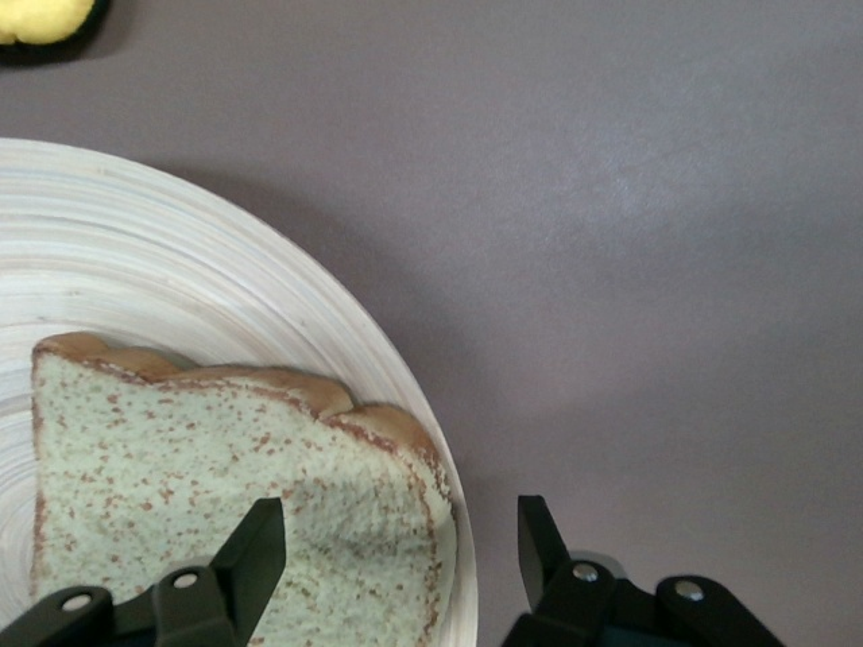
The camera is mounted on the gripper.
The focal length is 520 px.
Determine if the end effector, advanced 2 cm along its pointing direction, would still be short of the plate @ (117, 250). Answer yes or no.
no
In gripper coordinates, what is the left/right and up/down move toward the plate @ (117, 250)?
left 8.8 cm, up 8.3 cm
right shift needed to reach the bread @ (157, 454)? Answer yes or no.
no
